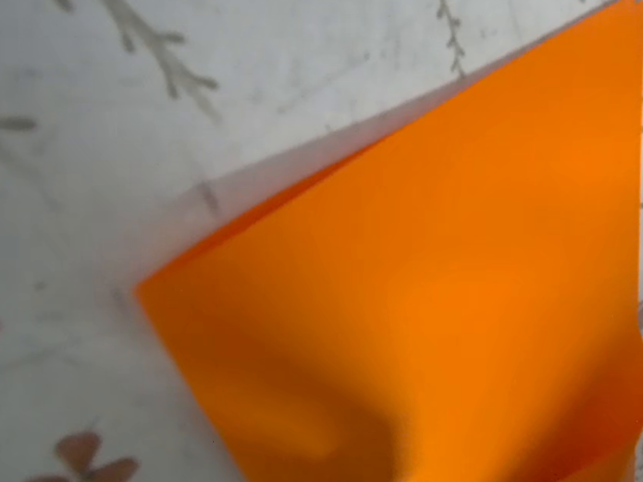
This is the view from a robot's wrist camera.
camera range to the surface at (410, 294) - 8.4 centimetres
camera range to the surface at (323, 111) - 6.9 centimetres
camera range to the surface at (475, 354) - 9.8 centimetres
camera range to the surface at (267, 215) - 6.9 centimetres
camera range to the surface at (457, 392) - 9.8 centimetres
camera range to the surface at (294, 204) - 7.0 centimetres
